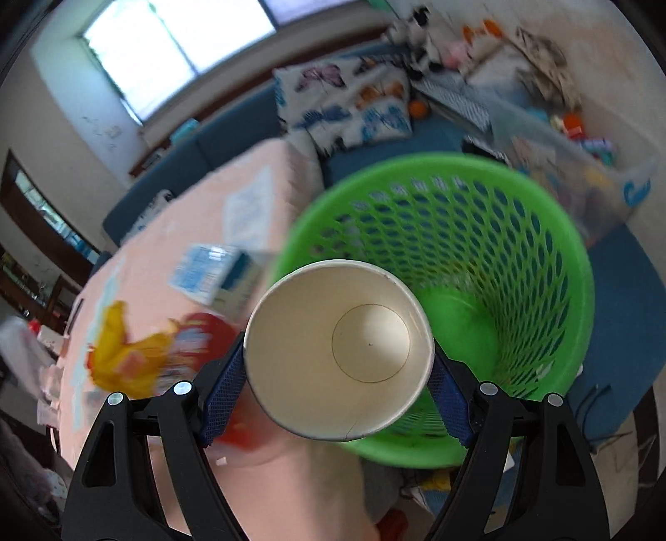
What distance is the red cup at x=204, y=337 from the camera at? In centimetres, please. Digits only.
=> 16.5
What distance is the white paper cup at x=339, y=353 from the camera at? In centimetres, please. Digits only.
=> 12.1
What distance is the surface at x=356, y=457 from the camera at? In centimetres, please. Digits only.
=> 17.2
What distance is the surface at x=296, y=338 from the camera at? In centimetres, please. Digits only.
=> 11.1
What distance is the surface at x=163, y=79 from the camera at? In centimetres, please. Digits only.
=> 124.4
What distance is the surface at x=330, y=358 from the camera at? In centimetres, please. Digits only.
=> 12.1
